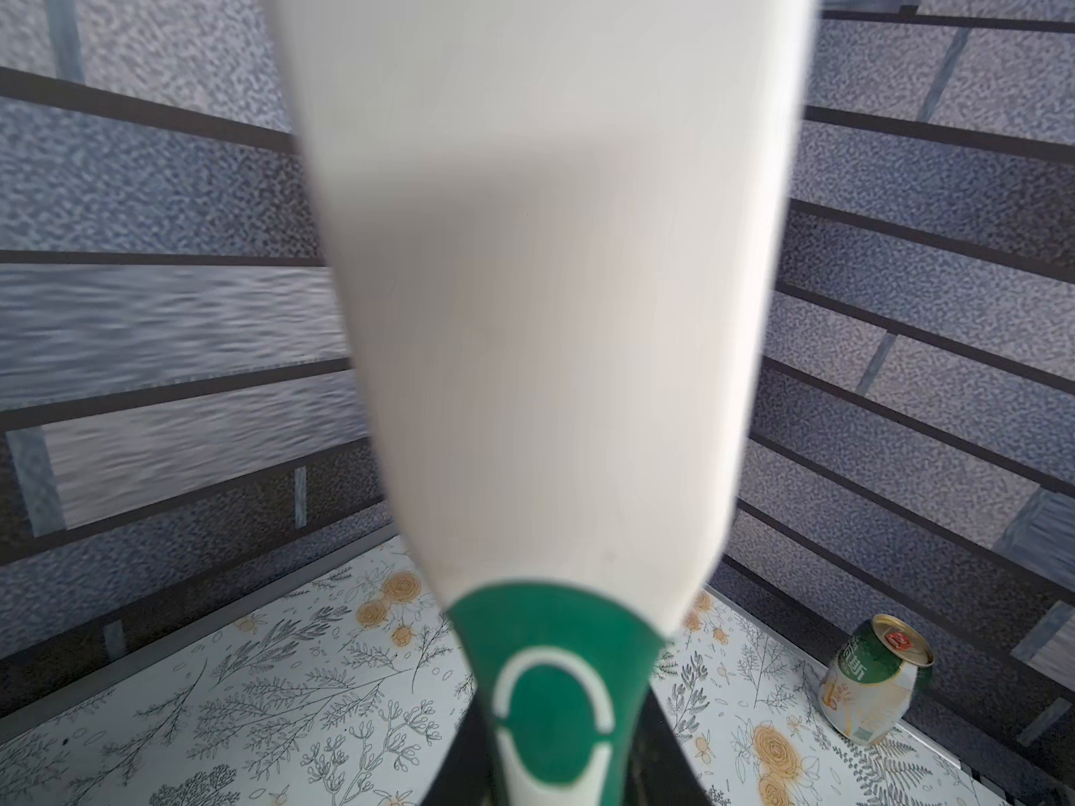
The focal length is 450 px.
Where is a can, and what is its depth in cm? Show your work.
Pixel: (873, 680)
Edge pixels: (834, 729), (913, 629)
Span in pixels = √((913 − 834)² + (729 − 629)²) = 127 px
Physical span ≈ 12.6 cm
Depth = focal length × physical span ÷ span in pixels = 450 × 12.6 ÷ 127 = 44.6 cm
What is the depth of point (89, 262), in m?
0.277
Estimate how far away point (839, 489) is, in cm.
55.1
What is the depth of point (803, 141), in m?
0.505
